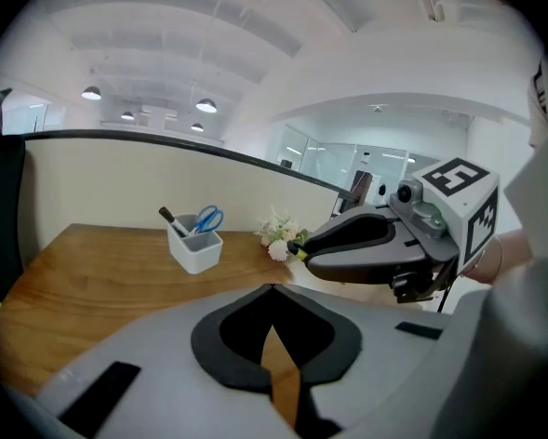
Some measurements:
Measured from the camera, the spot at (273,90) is two thousand four hundred fifty millimetres away.
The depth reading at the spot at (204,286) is two hundred fifty millimetres.
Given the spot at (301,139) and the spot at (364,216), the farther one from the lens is the spot at (301,139).
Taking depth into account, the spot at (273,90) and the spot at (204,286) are three thousand seven hundred twenty-four millimetres apart.
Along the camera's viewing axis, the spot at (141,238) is three hundred two millimetres out.
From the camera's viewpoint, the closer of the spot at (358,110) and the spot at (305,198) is the spot at (305,198).
